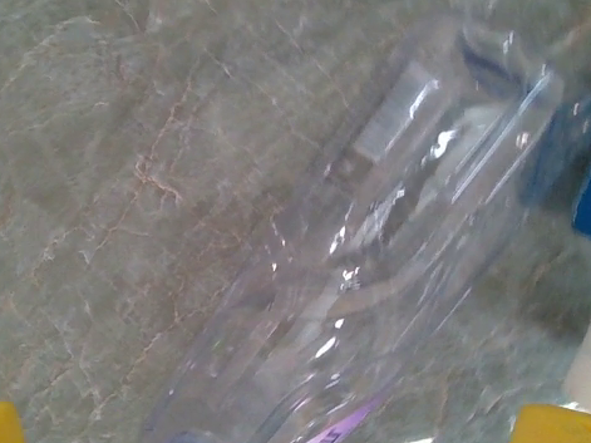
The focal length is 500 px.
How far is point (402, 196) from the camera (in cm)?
16.3
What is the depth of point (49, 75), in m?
0.187
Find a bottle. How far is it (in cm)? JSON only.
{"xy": [467, 127], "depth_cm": 15.4}
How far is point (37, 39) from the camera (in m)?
0.185
